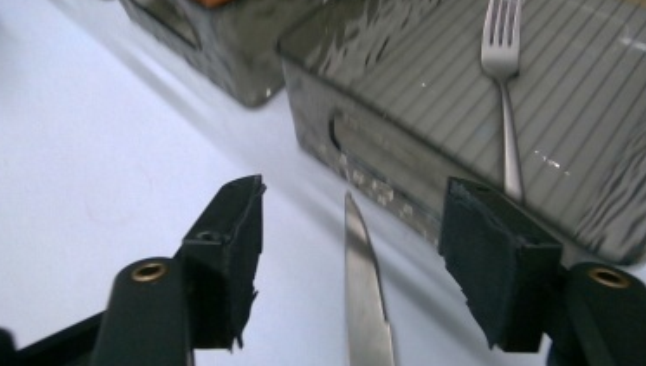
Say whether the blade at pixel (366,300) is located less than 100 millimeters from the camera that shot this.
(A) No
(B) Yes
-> (A)
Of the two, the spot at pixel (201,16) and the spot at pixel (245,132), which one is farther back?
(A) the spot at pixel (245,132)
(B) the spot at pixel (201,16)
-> (A)
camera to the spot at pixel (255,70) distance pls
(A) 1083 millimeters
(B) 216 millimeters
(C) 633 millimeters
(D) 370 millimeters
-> (B)
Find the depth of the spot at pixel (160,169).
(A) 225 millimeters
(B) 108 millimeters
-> (A)
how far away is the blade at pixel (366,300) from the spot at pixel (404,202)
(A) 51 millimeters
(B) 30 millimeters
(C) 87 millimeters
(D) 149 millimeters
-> (A)
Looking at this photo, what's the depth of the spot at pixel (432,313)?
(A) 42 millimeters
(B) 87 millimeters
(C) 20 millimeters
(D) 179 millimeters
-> (D)
